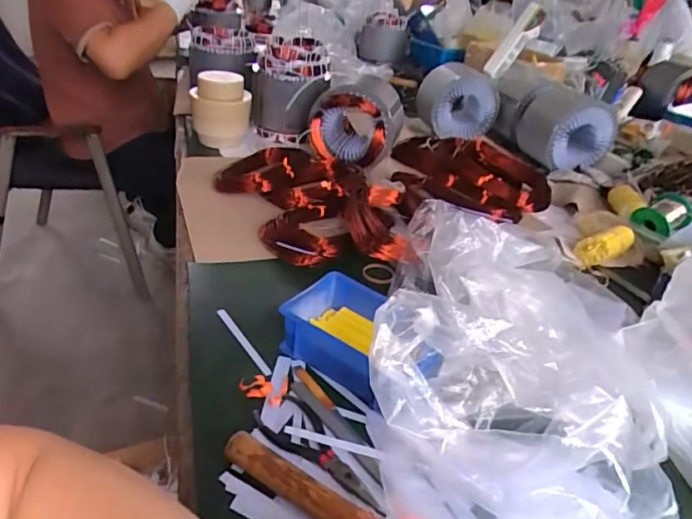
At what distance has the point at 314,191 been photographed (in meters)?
0.830

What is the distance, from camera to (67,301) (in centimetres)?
198.2

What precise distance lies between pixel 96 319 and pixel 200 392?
1678mm

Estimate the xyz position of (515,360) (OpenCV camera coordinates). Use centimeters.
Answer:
(13.3, 8.0, 40.6)

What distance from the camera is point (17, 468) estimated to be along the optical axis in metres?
0.264

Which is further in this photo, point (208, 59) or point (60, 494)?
point (208, 59)

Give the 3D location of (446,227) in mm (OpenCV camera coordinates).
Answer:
(107, -34, 547)

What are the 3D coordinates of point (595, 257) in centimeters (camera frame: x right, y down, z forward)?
(37.4, -0.3, 78.1)

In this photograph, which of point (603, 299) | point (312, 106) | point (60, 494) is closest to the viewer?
point (60, 494)

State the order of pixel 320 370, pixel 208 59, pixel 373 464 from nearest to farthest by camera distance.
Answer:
pixel 373 464 < pixel 320 370 < pixel 208 59

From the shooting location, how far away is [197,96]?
96.7cm

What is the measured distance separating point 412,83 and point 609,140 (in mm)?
757

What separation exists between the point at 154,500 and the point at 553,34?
87.50 inches

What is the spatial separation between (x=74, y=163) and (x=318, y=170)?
1.079 m

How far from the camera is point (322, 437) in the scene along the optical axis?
42.8 cm

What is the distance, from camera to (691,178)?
2.996 ft

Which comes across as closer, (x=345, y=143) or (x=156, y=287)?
(x=345, y=143)

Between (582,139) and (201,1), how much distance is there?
3.948 ft

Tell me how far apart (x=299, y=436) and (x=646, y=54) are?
2466 millimetres

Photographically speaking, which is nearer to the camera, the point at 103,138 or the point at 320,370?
the point at 320,370

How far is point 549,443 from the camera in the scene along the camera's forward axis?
1.182 feet

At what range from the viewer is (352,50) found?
175.0cm

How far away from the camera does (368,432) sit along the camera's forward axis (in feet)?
1.485
